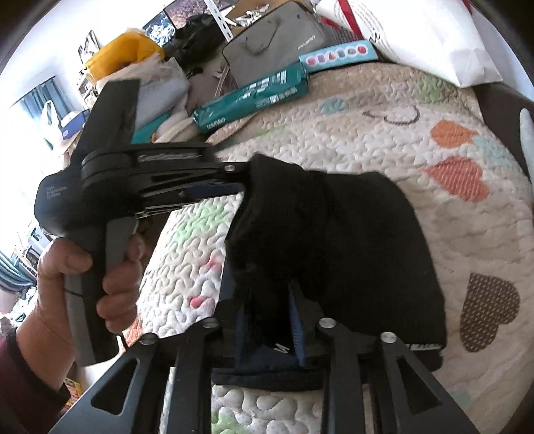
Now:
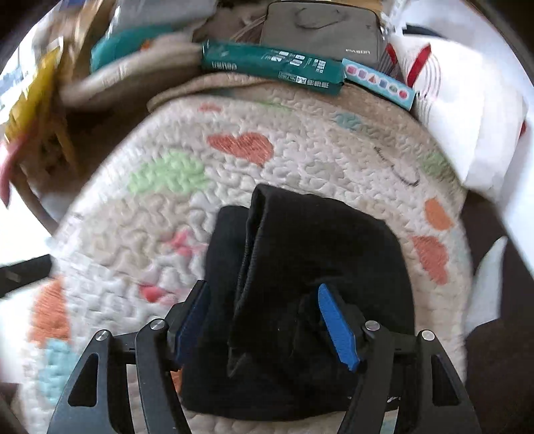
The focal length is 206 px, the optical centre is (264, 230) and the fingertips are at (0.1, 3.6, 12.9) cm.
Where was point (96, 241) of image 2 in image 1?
[159, 282]
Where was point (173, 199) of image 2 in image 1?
[205, 236]
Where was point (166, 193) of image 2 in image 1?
[199, 234]
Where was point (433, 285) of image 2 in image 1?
[471, 206]
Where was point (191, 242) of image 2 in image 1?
[219, 259]
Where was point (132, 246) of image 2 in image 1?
[182, 275]
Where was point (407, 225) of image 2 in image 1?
[415, 162]
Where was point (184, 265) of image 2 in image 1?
[216, 276]
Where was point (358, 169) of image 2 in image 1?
[350, 140]
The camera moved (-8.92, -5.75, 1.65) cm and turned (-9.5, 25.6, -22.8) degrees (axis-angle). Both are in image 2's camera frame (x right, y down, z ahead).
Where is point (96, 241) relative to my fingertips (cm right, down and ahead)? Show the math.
Match in image 1: (159, 282)
Lens distortion: too large to triangulate
Depth by eye ≈ 16.0 cm
Right of the camera ≈ -17.4 cm
Down from the camera ≈ 1.1 cm
Offset = (right, down, depth) − fingertips = (-17.4, 1.1, 16.0) − (0.1, 3.6, 12.9) = (-17.5, -2.5, 3.1) cm
If I closed now, would that point be between the fingertips? no
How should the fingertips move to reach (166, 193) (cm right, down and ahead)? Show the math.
Match in image 1: (199, 234)
Lens distortion: too large to triangulate
Depth by eye ≈ 20.5 cm
Right of the camera ≈ -10.8 cm
Down from the camera ≈ -4.1 cm
Offset = (right, down, depth) − fingertips = (-10.8, -4.1, 20.5) − (0.1, 3.6, 12.9) = (-10.9, -7.7, 7.6) cm
If I closed now, would that point be between the fingertips? no
